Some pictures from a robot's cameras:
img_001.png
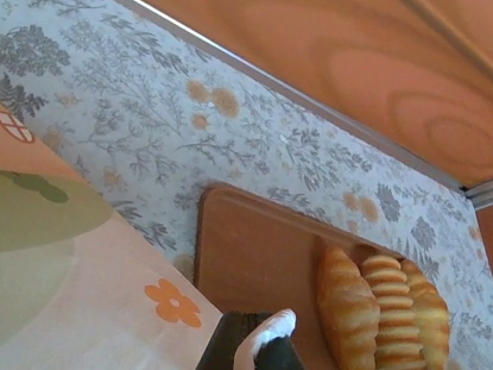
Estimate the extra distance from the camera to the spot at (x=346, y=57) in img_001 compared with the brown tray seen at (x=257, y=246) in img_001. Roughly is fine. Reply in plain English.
The spot at (x=346, y=57) in img_001 is 16 centimetres farther back.

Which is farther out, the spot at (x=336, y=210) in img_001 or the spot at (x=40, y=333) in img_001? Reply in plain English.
The spot at (x=336, y=210) in img_001 is deeper.

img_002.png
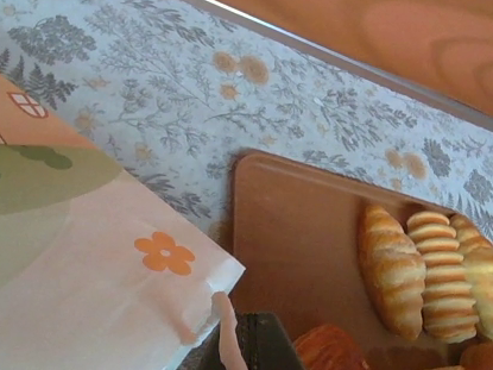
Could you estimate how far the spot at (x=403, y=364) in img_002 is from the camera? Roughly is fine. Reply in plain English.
Roughly 48 centimetres.

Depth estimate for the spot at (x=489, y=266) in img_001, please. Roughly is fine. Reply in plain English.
I'd say 85 centimetres.

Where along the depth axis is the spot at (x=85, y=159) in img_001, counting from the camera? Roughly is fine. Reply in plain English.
39 centimetres.

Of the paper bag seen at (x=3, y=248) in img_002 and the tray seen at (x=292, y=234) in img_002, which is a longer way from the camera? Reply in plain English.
I'd go with the tray.

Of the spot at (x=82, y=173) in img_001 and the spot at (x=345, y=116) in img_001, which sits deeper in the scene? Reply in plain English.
Looks like the spot at (x=345, y=116) in img_001.

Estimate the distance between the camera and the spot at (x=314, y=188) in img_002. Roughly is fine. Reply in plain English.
About 51 centimetres from the camera.

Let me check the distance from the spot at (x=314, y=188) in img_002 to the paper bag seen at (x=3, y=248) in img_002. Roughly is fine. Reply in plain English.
35 centimetres

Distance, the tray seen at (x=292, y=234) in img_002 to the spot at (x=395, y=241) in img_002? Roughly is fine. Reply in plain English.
Estimated: 11 centimetres.

